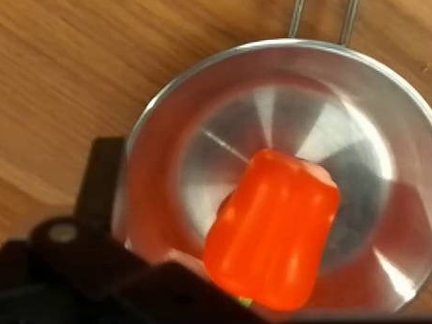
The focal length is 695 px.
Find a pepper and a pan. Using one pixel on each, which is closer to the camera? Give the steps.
Pepper: pixel (273, 232), depth: about 25.4 cm
Pan: pixel (402, 133), depth: about 28.2 cm
Depths: 25.4 < 28.2
Answer: pepper
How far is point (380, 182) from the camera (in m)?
0.291
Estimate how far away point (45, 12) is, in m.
0.291
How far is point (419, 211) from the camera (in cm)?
28.5
